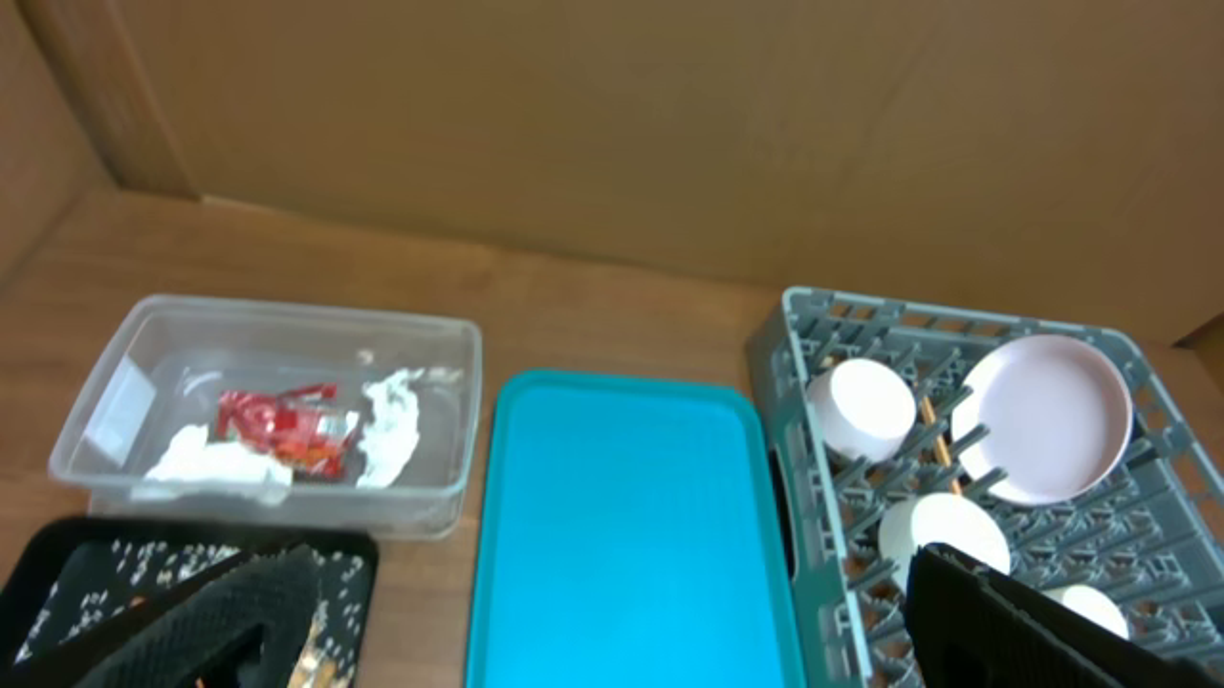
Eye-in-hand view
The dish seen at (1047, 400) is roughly 181 millimetres across.
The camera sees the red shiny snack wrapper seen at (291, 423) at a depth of 602 millimetres.
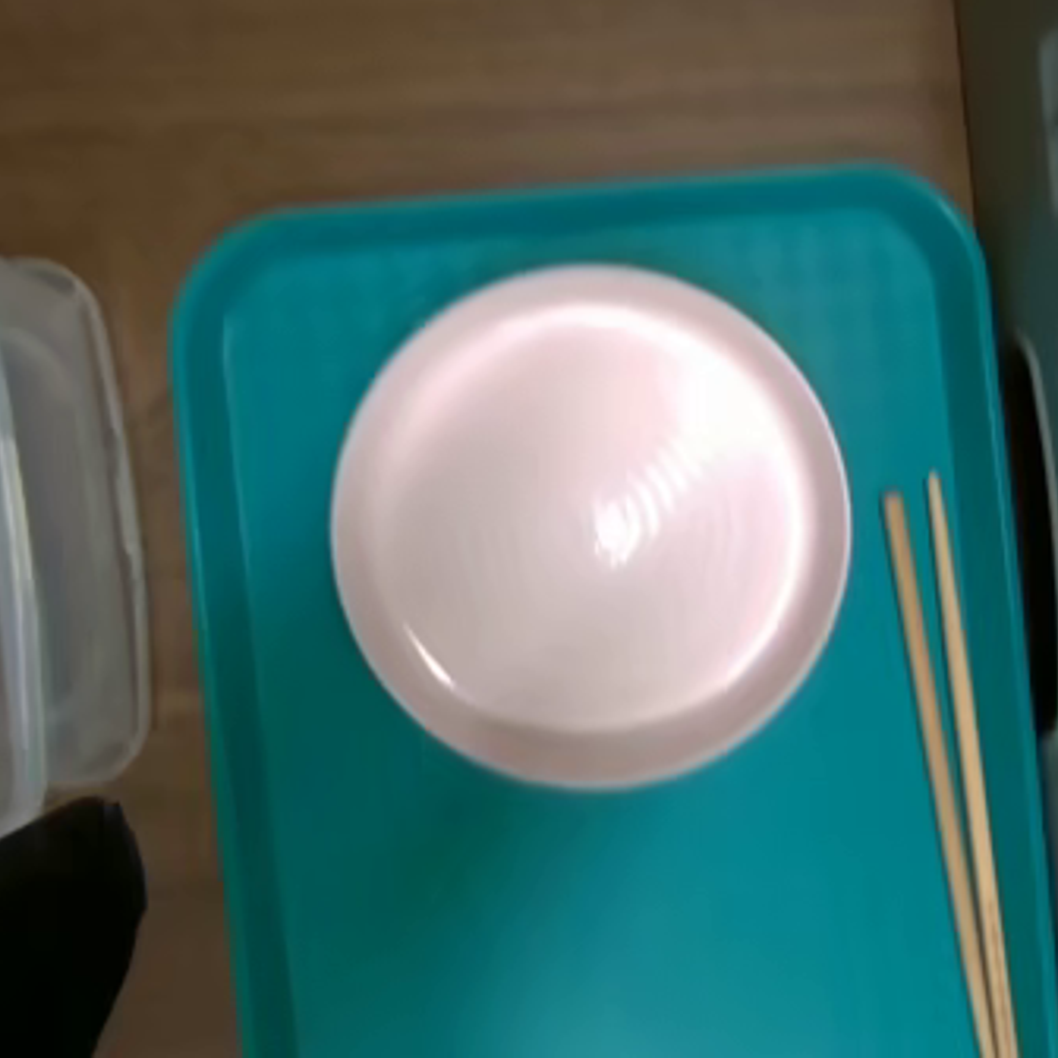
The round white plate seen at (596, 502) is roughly 187 millimetres across.
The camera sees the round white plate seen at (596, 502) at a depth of 385 millimetres.
